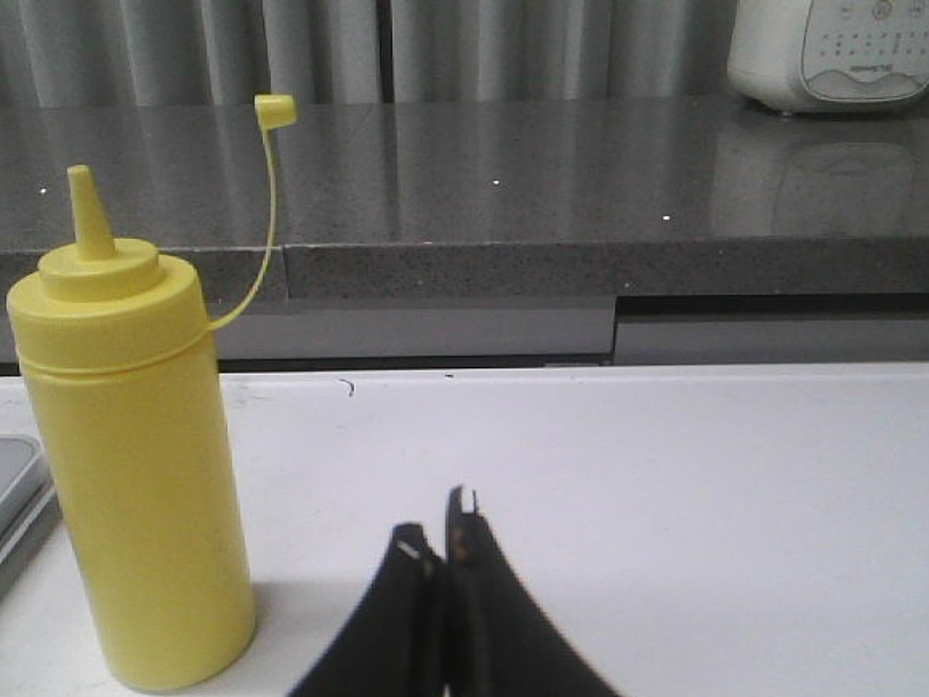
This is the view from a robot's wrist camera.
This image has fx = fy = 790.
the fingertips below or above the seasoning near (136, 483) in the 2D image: Below.
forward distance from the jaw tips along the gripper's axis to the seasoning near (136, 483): 14.0 centimetres.
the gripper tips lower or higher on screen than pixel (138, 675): Higher.
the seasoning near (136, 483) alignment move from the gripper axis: Left: 10.3 centimetres / down: 6.1 centimetres.
